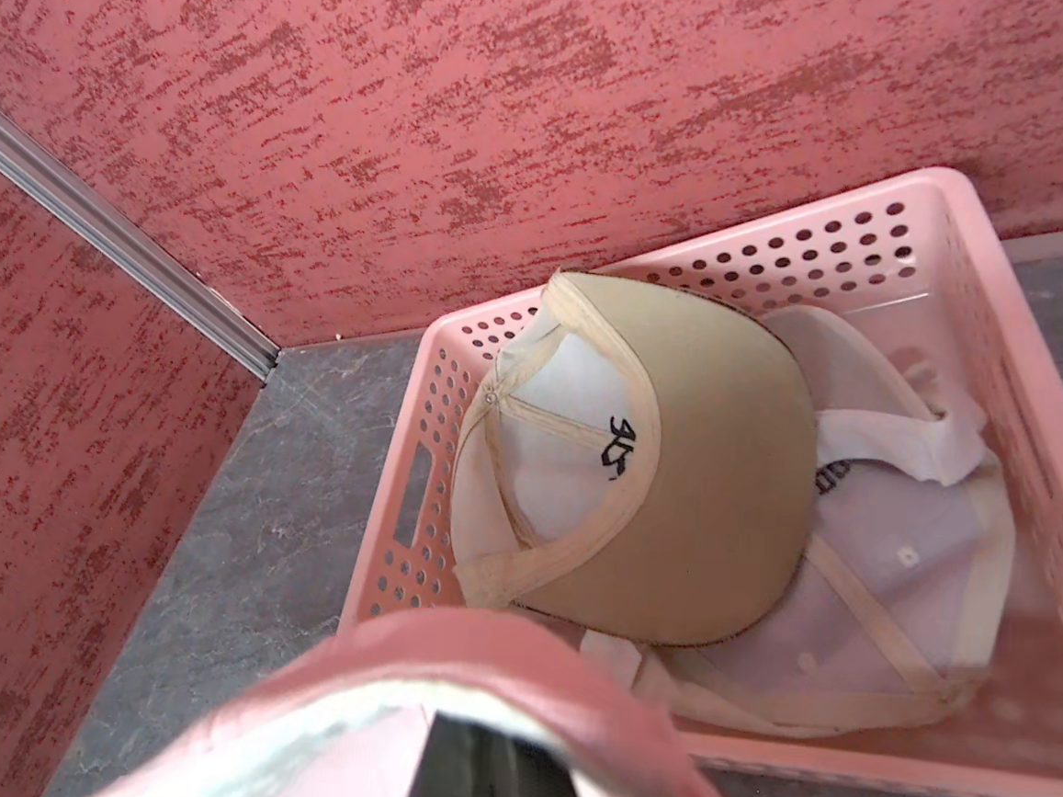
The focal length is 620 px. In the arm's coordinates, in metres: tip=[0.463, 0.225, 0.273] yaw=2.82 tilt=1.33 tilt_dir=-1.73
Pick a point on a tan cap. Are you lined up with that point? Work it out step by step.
Tan cap: at (682, 428)
Where the gripper would land if it went straight down: (488, 691)
Gap right in the image ~ 0.000 m
Gap up in the image ~ 0.182 m
Image right, in the arm's axes = (cos(yaw), sin(yaw)) = (cos(2.82), sin(2.82)) = (-0.949, 0.316)
Image up, in the arm's axes = (-sin(yaw), cos(yaw)) = (-0.316, -0.949)
Move = gap right * image right + gap up * image up = 0.000 * (-0.949, 0.316) + 0.182 * (-0.316, -0.949) = (-0.058, -0.173) m
Target = tip + move = (0.463, 0.225) + (-0.058, -0.173) = (0.405, 0.052) m
Distance to move = sqrt((-0.058)**2 + (-0.173)**2) = 0.182 m
Lined up (within 0.02 m)? 0.182 >= 0.02, so no
